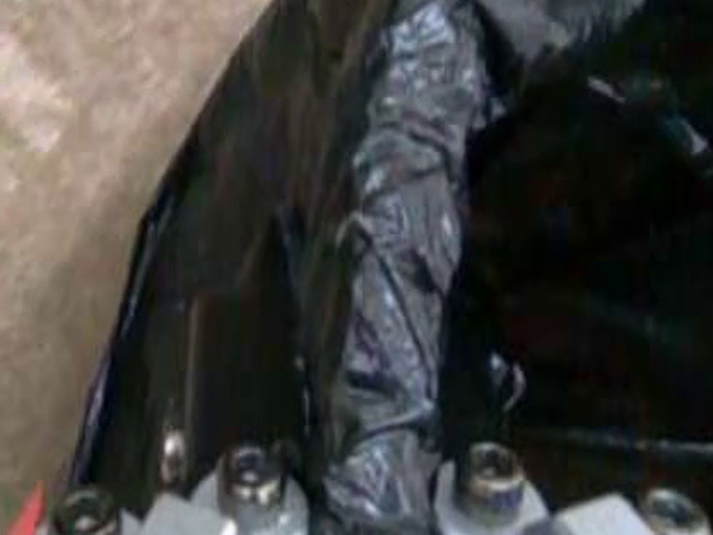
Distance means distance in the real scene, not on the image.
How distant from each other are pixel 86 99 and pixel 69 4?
3.7 centimetres

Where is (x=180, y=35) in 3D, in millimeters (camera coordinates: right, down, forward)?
(-87, -87, 407)

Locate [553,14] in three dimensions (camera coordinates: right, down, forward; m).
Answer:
(0.030, -0.029, 0.133)

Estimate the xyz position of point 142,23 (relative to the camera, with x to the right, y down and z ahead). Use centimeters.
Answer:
(-10.4, -8.9, 39.7)

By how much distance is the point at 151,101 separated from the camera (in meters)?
0.39

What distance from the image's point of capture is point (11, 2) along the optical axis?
35.8 centimetres

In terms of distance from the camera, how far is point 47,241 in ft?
1.12

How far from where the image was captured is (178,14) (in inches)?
16.15

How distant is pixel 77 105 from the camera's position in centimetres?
36.6

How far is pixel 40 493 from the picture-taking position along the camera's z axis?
310mm

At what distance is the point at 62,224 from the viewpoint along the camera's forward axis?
34.7 cm

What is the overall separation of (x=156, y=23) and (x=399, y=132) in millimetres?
315

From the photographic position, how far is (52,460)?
32.0cm

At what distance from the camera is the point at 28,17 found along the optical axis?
1.186 feet
